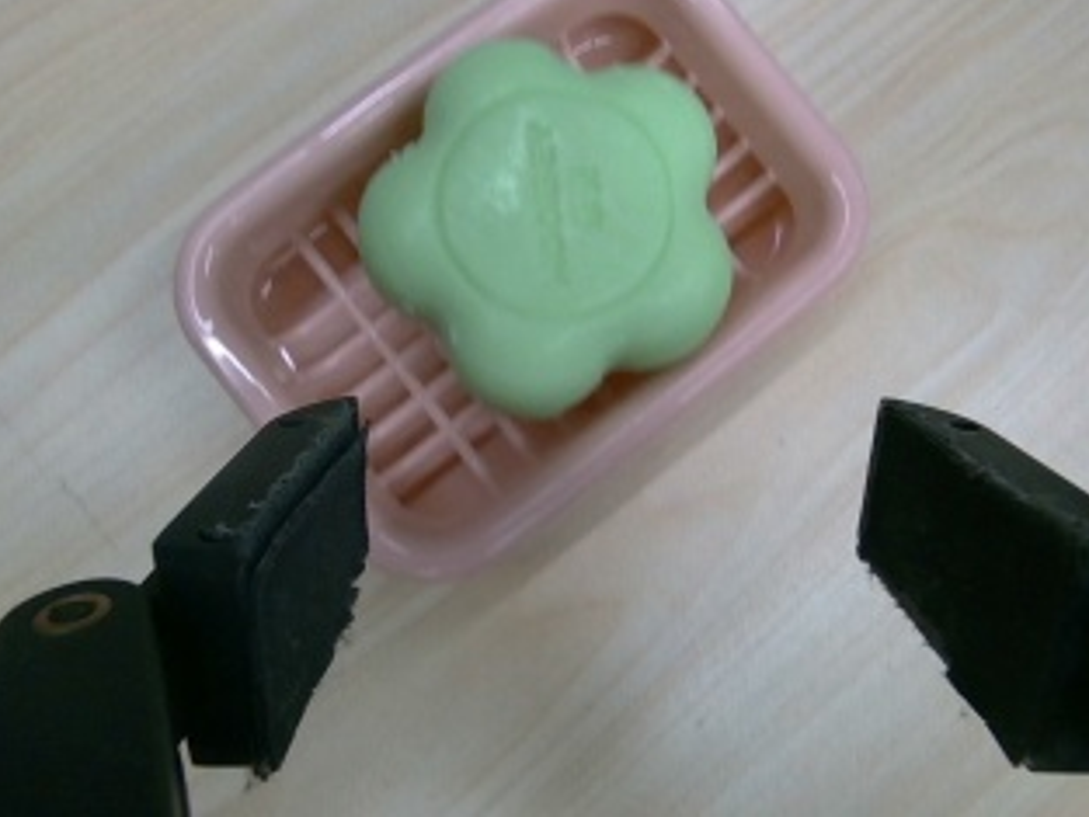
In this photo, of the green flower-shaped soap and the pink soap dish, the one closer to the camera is the green flower-shaped soap.
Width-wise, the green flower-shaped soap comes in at 0.060 m.
